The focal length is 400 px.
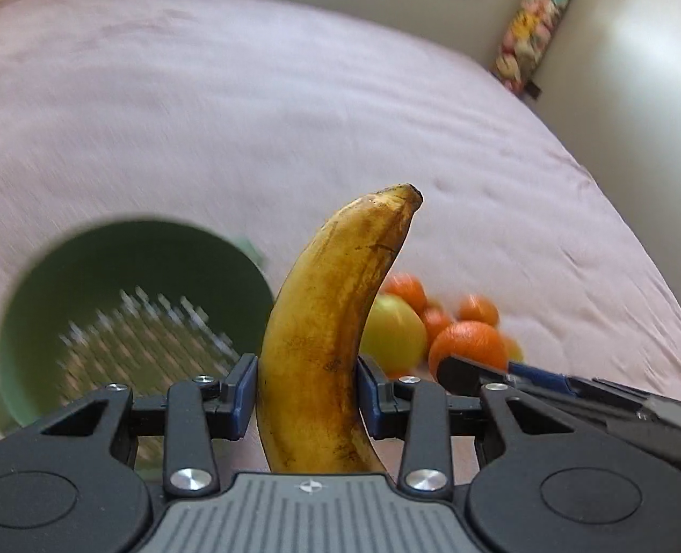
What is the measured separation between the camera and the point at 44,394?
216mm

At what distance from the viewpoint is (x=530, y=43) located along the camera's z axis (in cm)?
194.2

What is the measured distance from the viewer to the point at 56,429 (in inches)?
2.67

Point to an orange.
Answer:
(466, 347)

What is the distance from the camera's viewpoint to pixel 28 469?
0.050 meters

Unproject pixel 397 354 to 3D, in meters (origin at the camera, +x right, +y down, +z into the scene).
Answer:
(0.048, 0.065, 0.329)

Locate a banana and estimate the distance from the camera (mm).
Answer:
(335,339), 132 mm

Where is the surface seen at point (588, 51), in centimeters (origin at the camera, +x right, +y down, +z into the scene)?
(143.8, -125.1, 168.1)

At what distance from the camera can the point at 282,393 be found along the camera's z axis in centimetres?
12.6

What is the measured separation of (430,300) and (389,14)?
7.176ft

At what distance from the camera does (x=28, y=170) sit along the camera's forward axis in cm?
36.5

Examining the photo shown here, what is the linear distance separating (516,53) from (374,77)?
5.853 ft

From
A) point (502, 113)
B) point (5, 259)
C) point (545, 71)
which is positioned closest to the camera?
point (5, 259)

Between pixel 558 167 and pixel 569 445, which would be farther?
pixel 558 167

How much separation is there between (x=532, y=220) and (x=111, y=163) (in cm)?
65.4

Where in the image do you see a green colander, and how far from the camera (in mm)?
[120, 296], 302 mm

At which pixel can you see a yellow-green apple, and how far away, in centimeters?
(393, 336), 33.1 centimeters

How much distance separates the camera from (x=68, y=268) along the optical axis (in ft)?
0.816

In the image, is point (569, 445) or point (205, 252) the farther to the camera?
point (205, 252)

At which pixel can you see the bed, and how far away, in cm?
(200,124), 52.8 cm

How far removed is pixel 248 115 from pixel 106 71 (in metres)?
0.307

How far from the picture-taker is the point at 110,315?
11.69 inches
